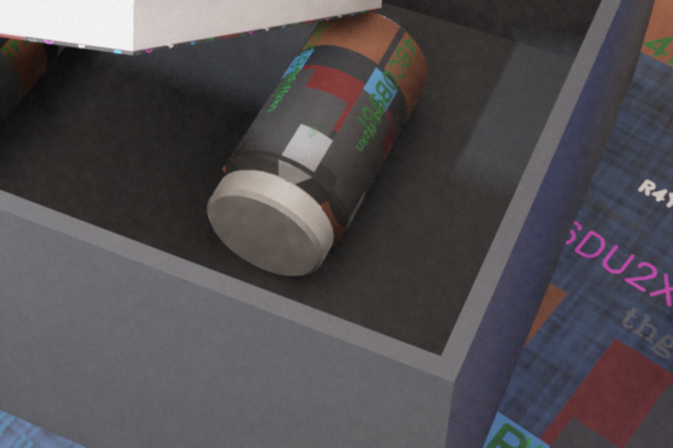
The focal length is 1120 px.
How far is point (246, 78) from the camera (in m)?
0.585
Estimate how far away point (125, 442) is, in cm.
43.8
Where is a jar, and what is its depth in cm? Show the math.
Position in the image: (318, 143)
Edge pixels: (249, 262), (385, 17)
Span in pixels = √((385 − 249)² + (262 − 17)²) = 280 px
Actual span ≈ 13.1 cm
Depth = focal length × actual span / span in pixels = 1120 × 13.1 / 280 = 52.4 cm
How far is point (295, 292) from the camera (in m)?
0.505
